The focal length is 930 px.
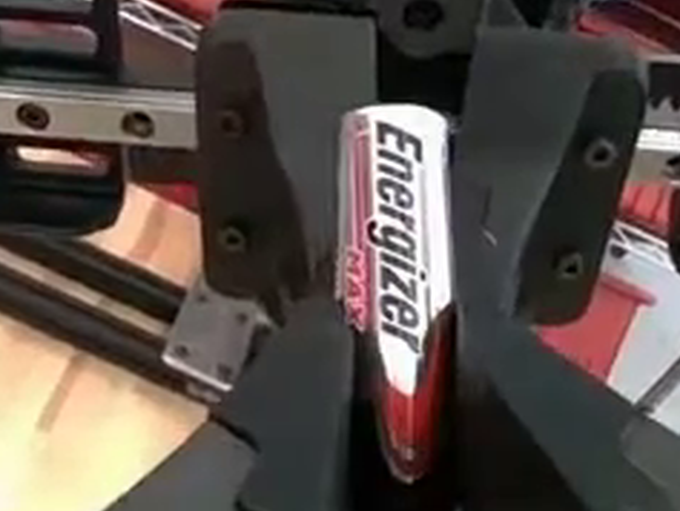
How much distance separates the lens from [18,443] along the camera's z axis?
1.792 ft

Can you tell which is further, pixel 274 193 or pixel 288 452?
pixel 274 193

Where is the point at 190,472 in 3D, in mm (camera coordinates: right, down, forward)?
(-11, 15, 67)

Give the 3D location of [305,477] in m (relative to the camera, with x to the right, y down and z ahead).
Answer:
(-0.002, 0.015, 0.066)

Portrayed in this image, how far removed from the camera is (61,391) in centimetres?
59.1

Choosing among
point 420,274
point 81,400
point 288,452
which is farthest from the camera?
point 81,400

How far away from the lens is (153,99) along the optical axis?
192 millimetres

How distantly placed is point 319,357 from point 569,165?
0.357 ft

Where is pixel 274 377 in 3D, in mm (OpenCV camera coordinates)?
(-6, 11, 85)

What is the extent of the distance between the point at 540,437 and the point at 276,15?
0.122 meters

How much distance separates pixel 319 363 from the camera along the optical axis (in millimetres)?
88

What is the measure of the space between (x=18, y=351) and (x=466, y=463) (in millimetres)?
552

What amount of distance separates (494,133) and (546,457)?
0.368 feet

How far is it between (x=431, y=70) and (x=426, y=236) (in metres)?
0.089

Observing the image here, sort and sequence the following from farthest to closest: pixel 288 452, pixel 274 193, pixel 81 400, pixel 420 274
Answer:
pixel 81 400 → pixel 274 193 → pixel 420 274 → pixel 288 452

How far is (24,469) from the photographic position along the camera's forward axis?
53.5 centimetres

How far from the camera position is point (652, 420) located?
0.076m

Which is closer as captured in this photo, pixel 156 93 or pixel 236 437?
pixel 236 437

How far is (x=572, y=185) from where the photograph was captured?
18.4 cm

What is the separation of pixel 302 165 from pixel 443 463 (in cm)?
8.0

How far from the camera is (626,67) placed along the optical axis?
0.176 meters

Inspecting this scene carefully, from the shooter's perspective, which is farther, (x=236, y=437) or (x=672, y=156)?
(x=672, y=156)

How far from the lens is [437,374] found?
3.78 inches
